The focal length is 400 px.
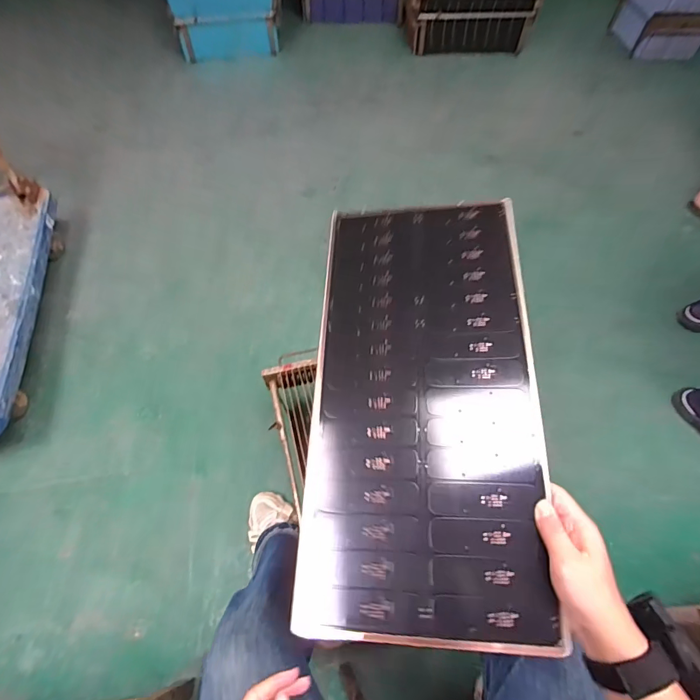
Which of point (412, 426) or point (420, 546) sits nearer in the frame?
point (420, 546)

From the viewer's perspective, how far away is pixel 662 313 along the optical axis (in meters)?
1.231

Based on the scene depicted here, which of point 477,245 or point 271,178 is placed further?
point 271,178

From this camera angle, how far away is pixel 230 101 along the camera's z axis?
2024 millimetres

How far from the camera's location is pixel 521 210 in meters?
1.541

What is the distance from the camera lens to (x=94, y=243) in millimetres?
1461

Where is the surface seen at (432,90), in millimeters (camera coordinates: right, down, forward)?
(412, -1291, 2000)

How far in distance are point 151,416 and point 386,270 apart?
0.874 metres

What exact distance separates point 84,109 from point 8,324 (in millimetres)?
1337

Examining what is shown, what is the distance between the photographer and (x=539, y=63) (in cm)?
206.8

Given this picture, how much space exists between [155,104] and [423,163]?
4.268ft

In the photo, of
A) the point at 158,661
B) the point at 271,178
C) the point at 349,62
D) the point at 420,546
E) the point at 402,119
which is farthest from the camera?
the point at 349,62

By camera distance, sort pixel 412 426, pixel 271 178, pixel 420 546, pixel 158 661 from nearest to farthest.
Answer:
pixel 420 546 < pixel 412 426 < pixel 158 661 < pixel 271 178

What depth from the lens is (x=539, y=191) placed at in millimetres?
1557

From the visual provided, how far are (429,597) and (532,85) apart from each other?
2299 mm

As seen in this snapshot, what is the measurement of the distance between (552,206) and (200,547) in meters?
1.618

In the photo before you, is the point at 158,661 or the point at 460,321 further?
the point at 158,661

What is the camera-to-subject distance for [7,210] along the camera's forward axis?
1303 mm

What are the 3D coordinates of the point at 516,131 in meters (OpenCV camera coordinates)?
(0.725, -0.949, 1.729)

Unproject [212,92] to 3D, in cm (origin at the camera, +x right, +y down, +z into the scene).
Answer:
(-69.2, -129.5, 204.9)

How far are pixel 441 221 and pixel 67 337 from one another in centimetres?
122.1

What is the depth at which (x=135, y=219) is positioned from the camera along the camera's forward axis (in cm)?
152.2

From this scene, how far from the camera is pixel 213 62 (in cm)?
220.0
